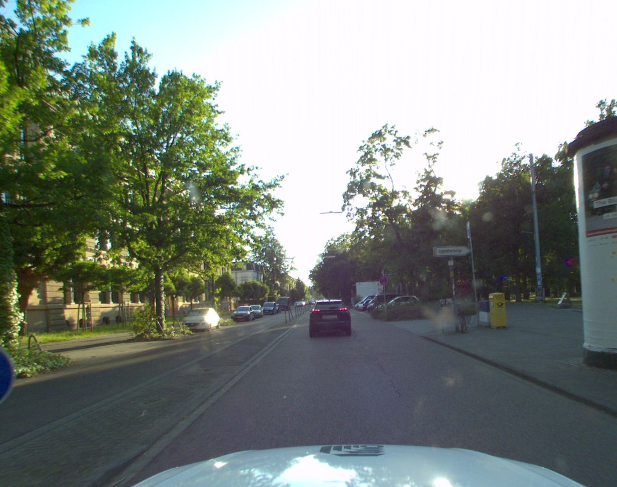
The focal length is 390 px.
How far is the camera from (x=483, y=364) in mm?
7796

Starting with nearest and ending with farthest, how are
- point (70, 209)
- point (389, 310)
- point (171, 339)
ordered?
point (70, 209) → point (171, 339) → point (389, 310)

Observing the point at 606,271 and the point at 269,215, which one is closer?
the point at 606,271

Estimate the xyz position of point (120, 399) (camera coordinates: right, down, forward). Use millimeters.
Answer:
(-3046, 2541, 6445)

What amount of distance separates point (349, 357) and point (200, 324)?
55.3ft

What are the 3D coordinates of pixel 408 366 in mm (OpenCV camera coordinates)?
(2241, 2676, 8222)

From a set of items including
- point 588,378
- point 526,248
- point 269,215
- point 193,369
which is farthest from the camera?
point 526,248

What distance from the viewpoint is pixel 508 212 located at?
27.7 m

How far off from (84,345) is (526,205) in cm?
2870

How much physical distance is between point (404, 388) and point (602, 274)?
3.95m

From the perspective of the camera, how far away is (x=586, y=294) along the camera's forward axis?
260 inches

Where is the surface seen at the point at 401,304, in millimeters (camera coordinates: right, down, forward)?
(6687, 4327, 27071)

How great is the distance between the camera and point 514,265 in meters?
32.5

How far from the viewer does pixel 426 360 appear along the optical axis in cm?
878

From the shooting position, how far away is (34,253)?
2013 cm

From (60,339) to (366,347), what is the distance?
701 inches

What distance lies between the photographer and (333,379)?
719cm

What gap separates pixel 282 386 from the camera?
6.78 metres

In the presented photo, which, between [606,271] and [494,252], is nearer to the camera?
[606,271]

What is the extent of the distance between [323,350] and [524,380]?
611cm

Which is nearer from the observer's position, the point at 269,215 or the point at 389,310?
the point at 389,310

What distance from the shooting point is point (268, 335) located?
58.3 feet

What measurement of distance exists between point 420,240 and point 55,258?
2363 centimetres
